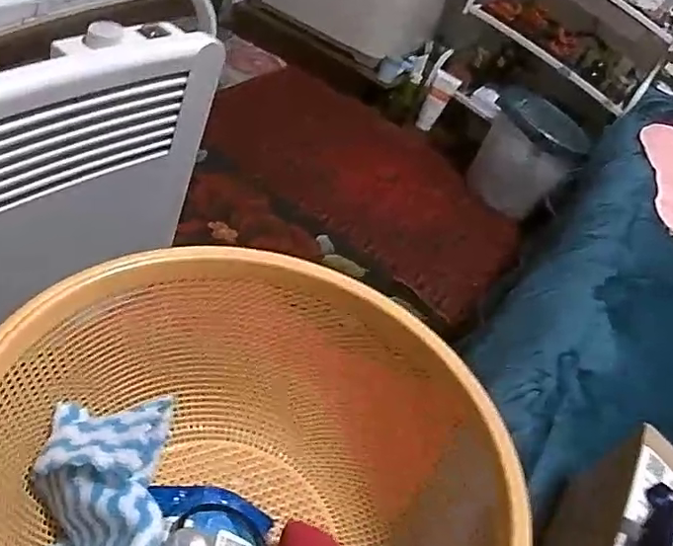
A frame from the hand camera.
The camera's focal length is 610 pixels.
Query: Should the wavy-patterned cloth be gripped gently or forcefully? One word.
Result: Gently
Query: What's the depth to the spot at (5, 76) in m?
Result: 0.4
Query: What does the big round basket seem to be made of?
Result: It seems to be made of plastic.
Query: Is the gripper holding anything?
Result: No gripper can be seen in the photo, so it isn't clear whether it's holding anything.
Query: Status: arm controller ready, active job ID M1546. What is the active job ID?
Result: The active job ID is M1546.
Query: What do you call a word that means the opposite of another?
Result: It is called an antonym.
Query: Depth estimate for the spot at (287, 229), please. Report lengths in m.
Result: 1.2
